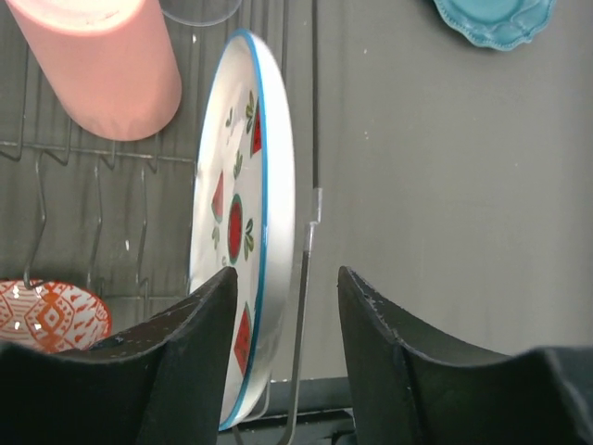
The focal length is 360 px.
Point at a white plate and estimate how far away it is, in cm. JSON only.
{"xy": [244, 197], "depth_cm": 19.9}
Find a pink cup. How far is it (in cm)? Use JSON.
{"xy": [104, 51], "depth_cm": 16.9}
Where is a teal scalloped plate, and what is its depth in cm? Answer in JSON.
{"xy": [501, 25], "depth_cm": 41.1}
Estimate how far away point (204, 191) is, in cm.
29.1
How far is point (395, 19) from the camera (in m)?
0.380
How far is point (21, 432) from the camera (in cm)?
3.6
